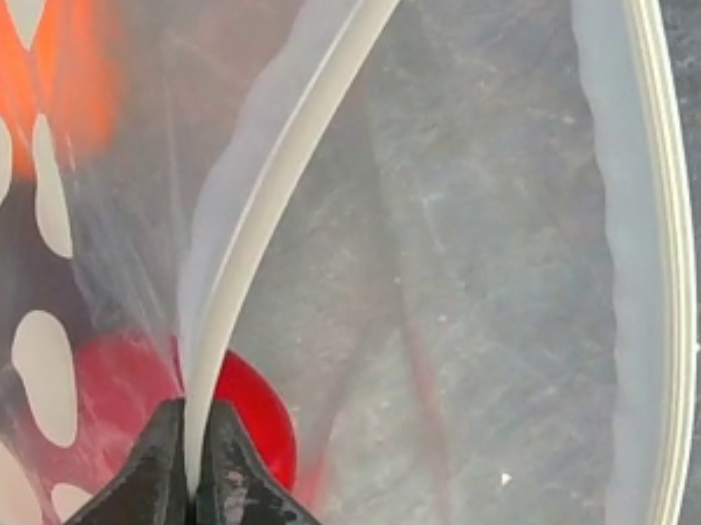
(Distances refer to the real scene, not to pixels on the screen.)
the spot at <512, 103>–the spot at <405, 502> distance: 16.7 cm
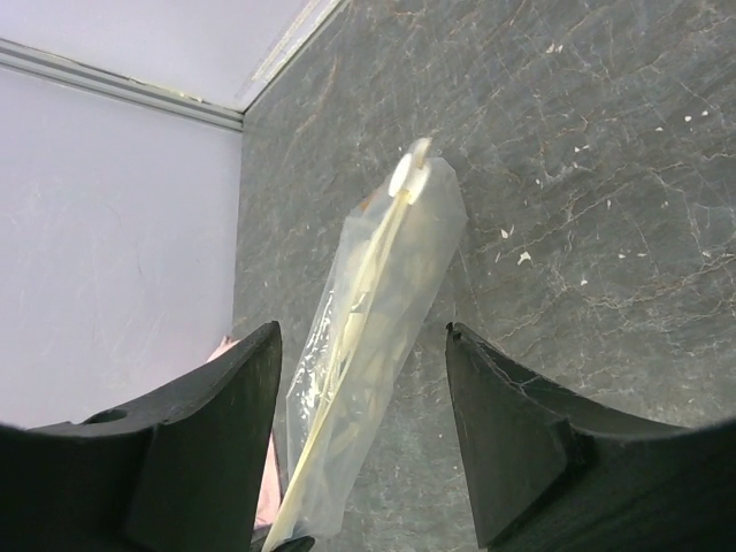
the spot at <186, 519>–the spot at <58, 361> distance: 78.2 cm
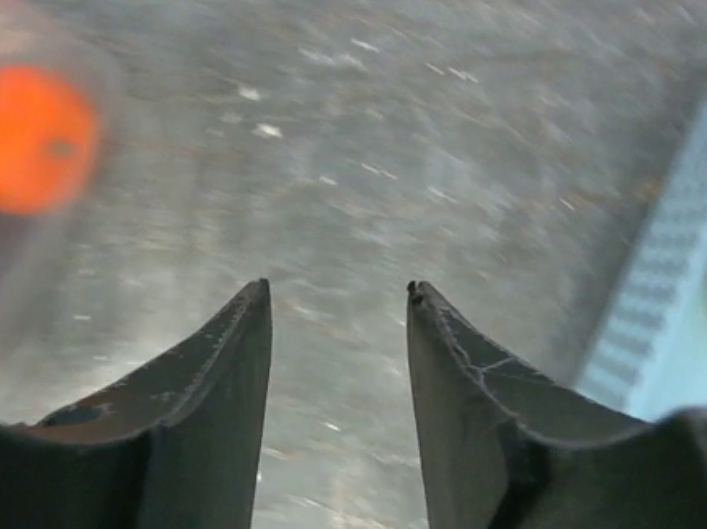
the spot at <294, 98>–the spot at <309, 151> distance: 3.2 cm
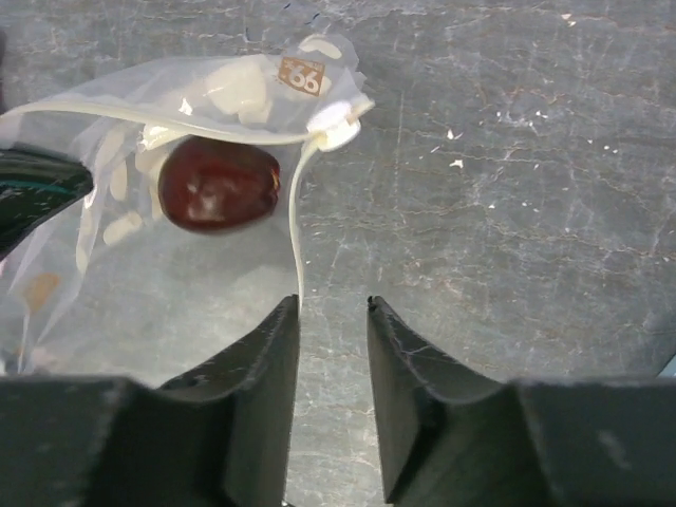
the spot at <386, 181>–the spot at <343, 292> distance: 10.4 cm
